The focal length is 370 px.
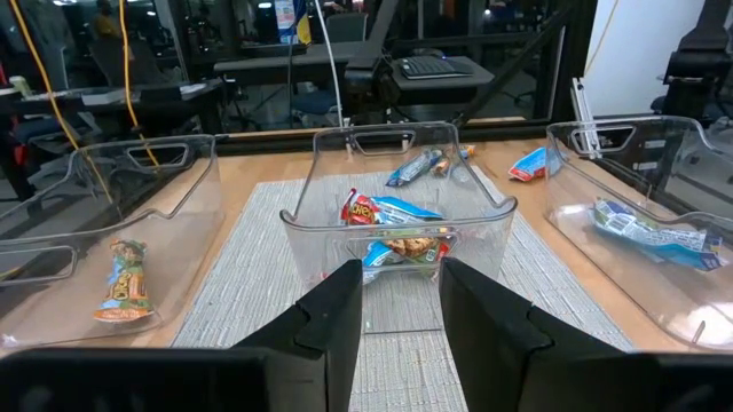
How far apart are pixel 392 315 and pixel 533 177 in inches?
13.70

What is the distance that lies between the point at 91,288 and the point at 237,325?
166 millimetres

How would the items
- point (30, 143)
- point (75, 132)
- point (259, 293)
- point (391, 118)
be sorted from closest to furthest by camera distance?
point (259, 293), point (391, 118), point (75, 132), point (30, 143)

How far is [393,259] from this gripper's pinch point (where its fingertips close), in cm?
21.8

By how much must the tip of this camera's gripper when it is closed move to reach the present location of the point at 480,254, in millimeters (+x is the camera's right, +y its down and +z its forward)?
(72, 14, 164)

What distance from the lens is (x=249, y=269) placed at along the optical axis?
0.392 meters

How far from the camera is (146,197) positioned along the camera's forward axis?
0.552m

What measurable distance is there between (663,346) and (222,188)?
578mm

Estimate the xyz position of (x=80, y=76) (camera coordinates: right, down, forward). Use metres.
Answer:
(-1.551, -0.719, 1.968)

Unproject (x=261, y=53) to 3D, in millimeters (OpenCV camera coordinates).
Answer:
(-326, -473, 1113)

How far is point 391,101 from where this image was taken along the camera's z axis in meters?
0.704

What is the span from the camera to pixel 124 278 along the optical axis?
33.3cm

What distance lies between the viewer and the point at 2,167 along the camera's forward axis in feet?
7.156

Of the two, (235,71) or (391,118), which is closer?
(391,118)

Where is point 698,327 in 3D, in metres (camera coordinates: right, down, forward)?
(0.253, 0.091, 0.283)

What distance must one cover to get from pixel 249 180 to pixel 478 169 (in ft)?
1.250

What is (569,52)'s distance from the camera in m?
0.661

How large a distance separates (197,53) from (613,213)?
2.655 meters

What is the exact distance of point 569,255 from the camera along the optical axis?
382 millimetres

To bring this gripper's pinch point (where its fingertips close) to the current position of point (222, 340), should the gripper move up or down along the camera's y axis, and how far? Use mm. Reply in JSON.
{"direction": "down", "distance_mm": 88}

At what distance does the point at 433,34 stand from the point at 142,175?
3290 millimetres

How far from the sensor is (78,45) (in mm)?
2052

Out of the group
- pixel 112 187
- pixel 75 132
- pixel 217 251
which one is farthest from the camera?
pixel 75 132

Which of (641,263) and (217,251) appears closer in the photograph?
(641,263)

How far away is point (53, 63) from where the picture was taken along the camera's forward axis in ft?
5.831

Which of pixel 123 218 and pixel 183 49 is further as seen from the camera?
pixel 183 49

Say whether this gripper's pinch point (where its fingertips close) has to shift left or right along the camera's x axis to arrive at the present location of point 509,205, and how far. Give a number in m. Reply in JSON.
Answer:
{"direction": "right", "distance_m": 0.090}
